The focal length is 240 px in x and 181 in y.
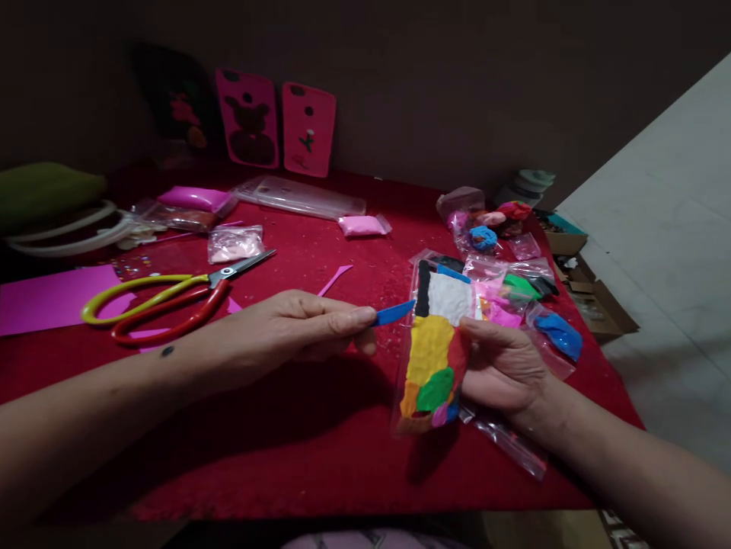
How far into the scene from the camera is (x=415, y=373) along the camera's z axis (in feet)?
0.479

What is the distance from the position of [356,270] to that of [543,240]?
403 millimetres

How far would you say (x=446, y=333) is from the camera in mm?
172

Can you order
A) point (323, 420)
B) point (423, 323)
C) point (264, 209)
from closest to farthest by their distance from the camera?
1. point (423, 323)
2. point (323, 420)
3. point (264, 209)

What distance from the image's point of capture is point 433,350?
0.524ft

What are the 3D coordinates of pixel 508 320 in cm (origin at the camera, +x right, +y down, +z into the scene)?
(16.7, 7.1, 26.0)

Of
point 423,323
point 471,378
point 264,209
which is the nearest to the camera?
point 423,323

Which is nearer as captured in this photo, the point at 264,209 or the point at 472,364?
the point at 472,364

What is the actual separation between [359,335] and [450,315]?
0.073 meters

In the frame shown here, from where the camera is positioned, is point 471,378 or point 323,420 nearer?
point 471,378

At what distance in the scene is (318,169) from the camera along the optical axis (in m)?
0.453

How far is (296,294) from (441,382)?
125mm

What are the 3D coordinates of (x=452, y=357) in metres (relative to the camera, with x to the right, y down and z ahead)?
(0.065, 0.082, 0.171)

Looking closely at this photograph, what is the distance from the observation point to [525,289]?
278mm

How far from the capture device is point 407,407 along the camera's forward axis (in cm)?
13.6

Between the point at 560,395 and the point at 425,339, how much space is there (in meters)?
0.131

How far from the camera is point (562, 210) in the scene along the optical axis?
1473mm

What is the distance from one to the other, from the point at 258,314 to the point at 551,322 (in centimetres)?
30.8

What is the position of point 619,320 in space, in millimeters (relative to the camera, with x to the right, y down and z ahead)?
(1314, 318, 1070)

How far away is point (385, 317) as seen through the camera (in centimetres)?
15.8

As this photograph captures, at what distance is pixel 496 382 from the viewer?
175 millimetres

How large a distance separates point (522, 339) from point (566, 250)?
1595 millimetres

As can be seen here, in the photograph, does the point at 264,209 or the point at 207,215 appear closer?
the point at 207,215
